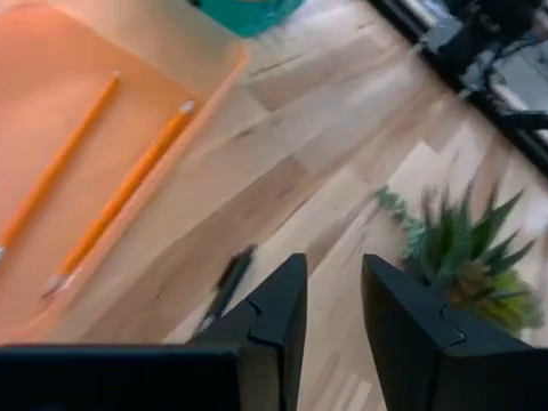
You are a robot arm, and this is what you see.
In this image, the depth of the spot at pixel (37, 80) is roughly 0.284 metres.
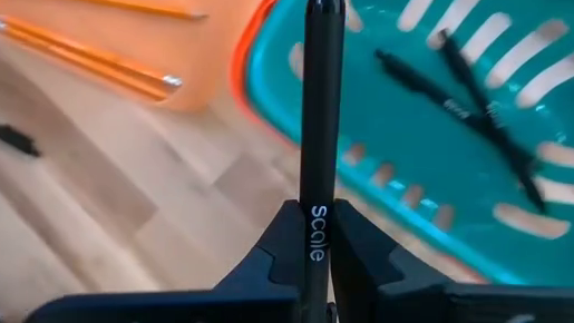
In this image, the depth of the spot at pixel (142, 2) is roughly 0.294 metres.
